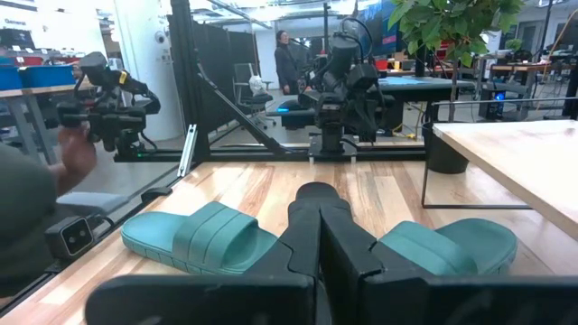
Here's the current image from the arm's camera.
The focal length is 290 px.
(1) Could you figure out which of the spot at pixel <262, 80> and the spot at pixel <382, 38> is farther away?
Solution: spot at pixel <262, 80>
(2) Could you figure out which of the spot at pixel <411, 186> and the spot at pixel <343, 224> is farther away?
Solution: spot at pixel <411, 186>
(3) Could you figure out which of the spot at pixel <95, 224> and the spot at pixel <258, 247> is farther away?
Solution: spot at pixel <95, 224>
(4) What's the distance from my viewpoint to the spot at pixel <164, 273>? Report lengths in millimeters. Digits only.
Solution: 383
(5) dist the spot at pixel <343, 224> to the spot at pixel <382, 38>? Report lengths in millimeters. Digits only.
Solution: 1195
